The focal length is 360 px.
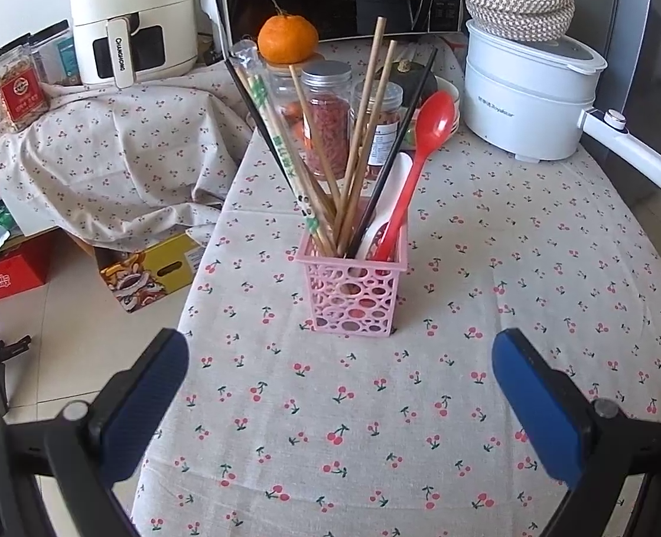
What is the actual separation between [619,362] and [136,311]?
834mm

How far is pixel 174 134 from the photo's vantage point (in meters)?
0.55

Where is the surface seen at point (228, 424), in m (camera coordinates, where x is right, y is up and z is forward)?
(-0.082, -0.128, 0.269)

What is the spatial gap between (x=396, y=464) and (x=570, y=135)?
1.658 feet

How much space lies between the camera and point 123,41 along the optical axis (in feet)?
1.31

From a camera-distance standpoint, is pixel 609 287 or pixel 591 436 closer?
pixel 591 436

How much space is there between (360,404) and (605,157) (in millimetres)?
660

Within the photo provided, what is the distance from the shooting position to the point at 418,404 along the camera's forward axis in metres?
0.28

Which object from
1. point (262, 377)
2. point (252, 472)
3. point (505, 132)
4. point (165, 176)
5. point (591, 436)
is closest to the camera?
point (591, 436)

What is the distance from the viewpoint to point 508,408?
0.26 metres

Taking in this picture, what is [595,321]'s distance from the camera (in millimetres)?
306

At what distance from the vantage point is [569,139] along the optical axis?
442 mm

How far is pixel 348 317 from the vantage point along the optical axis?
0.998ft

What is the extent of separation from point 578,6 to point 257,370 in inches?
31.26

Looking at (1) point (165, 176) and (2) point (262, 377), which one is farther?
(1) point (165, 176)

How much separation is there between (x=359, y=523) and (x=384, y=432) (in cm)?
7.7

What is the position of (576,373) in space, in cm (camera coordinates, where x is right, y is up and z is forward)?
(22.8, -10.5, 27.3)

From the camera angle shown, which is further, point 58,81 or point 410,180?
point 58,81

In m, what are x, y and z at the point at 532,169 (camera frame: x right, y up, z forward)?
(0.309, 0.145, 0.478)

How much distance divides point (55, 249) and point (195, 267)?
0.52 meters

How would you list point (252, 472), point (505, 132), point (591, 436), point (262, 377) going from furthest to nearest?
1. point (505, 132)
2. point (262, 377)
3. point (252, 472)
4. point (591, 436)

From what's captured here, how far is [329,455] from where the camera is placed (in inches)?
9.93

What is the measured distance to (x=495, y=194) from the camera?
1.451 ft
